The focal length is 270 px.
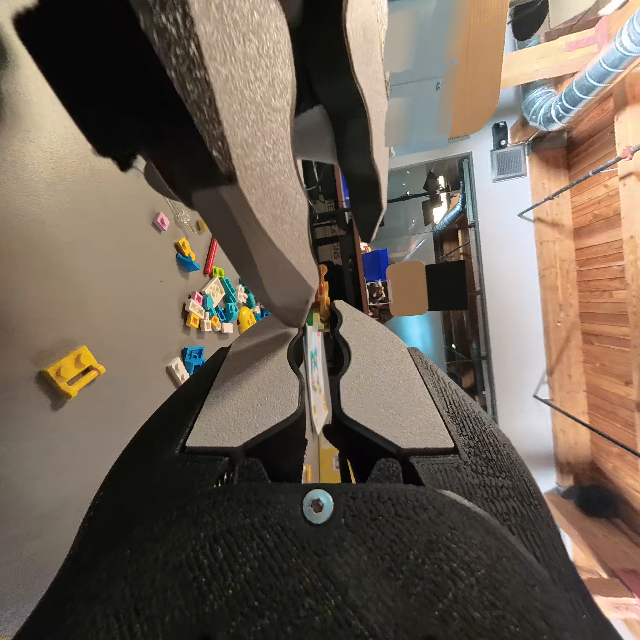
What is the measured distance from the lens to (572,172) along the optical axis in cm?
320.3

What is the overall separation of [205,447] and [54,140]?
14.2 centimetres

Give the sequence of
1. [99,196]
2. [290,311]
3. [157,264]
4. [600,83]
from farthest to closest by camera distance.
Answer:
[600,83] → [157,264] → [99,196] → [290,311]

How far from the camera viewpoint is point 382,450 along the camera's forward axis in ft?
0.210

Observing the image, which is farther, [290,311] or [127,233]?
[127,233]

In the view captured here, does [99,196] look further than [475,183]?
No

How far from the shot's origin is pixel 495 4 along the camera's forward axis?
15.54 inches

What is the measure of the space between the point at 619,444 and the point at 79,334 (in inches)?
144.89

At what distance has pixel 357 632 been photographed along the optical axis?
3.7 centimetres

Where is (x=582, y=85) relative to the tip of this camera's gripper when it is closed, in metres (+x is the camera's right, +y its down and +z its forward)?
(2.013, -1.789, 1.913)

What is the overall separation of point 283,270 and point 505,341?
438.6 cm

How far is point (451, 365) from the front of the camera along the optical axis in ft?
12.723

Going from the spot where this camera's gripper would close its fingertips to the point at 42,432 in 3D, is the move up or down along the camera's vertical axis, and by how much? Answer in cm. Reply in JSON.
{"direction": "down", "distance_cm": 5.0}

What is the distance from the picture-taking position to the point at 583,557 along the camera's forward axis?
356.9 centimetres

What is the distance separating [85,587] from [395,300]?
5.852ft

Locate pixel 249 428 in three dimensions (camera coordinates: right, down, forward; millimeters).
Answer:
(-17, 27, 67)

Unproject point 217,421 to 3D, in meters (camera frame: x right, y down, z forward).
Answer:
(-0.026, 0.026, 0.068)

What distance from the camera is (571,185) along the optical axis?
8.450ft

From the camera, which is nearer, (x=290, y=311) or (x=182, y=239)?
(x=290, y=311)

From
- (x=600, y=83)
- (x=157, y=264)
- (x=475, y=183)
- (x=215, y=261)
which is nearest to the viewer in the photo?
(x=157, y=264)

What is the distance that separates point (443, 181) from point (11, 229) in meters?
1.869

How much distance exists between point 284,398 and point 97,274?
0.112 metres

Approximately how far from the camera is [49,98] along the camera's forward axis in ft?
0.365

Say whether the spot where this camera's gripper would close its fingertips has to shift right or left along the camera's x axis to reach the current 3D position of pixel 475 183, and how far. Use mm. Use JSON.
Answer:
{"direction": "right", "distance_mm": 2061}

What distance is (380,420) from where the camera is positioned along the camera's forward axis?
6.9 centimetres

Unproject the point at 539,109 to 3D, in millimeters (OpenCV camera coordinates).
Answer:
(2055, -1971, 2514)

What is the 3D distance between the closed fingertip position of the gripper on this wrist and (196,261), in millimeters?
112
